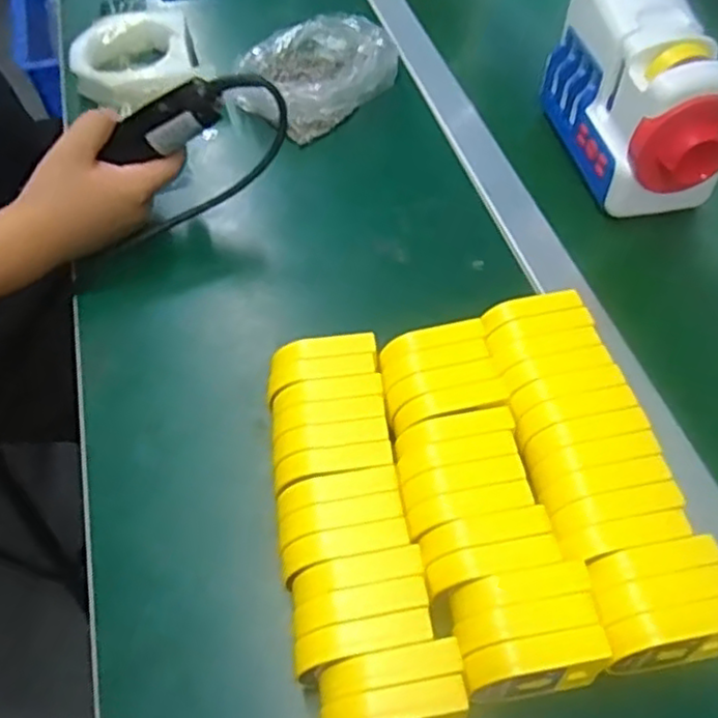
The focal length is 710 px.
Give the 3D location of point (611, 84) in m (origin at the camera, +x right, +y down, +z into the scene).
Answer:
(0.206, -0.223, 0.555)

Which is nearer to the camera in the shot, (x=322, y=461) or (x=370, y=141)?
(x=322, y=461)

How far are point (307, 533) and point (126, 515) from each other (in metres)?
0.130

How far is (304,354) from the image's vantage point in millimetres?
467

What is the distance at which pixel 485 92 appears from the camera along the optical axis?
110.9cm

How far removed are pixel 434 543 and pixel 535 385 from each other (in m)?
0.119

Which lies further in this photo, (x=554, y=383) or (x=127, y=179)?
(x=127, y=179)

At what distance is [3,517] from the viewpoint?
1.126 m

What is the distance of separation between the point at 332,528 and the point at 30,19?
1.084 meters

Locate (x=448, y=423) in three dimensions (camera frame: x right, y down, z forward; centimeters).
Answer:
(5.5, 3.9, 42.8)

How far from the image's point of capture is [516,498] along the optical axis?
15.48 inches

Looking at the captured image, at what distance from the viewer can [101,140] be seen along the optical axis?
54.0cm

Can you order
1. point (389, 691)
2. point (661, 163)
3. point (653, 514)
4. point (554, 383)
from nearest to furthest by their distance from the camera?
point (389, 691) < point (653, 514) < point (554, 383) < point (661, 163)

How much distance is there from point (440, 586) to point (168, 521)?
0.183 meters

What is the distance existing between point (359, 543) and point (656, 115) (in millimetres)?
374

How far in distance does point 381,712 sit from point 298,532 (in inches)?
4.00

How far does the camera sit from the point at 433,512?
39.8 centimetres

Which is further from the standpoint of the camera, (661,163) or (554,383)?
(661,163)

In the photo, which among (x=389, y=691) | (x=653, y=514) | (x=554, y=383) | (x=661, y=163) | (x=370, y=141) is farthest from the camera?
(x=370, y=141)

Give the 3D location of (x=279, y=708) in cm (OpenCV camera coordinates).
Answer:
(-4.2, 18.8, 39.0)

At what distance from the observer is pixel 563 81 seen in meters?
0.621

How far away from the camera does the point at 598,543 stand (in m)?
0.382

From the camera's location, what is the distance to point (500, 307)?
0.479 m
